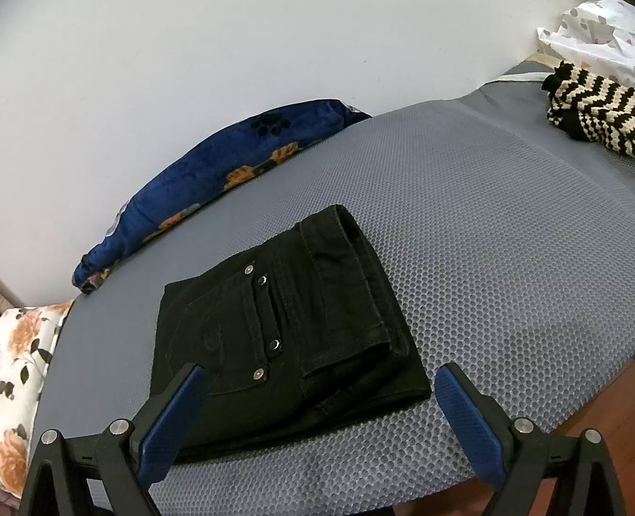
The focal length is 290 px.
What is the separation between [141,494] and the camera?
0.039 metres

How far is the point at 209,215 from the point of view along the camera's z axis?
0.549 metres

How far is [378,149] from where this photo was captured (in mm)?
454

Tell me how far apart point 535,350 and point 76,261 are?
3.553 feet

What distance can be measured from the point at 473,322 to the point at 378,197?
0.686ft

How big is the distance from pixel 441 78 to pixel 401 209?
1.697 ft

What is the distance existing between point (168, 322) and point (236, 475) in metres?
0.191

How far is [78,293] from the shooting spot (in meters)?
0.705

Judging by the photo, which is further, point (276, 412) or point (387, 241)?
point (387, 241)

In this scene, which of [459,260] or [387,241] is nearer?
[459,260]

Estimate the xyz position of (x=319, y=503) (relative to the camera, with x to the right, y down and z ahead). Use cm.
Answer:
(0.1, 16.5, 14.2)

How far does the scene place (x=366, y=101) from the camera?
1.965 ft

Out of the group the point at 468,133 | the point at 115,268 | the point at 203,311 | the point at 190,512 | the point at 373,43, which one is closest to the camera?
the point at 190,512

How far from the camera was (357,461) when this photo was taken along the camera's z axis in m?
0.158

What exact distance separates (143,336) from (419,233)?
404mm

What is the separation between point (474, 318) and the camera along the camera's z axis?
19.9cm

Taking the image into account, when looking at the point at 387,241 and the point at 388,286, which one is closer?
the point at 388,286

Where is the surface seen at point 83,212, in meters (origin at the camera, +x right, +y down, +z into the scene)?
(-0.663, -0.148, 0.612)

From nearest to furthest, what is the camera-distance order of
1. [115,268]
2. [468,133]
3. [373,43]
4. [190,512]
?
[190,512] < [468,133] < [373,43] < [115,268]

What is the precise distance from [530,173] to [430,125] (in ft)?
0.757

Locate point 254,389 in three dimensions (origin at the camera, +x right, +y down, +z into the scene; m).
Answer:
(-0.047, 0.095, 0.190)

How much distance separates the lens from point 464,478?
121 mm

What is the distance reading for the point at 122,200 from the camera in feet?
2.062
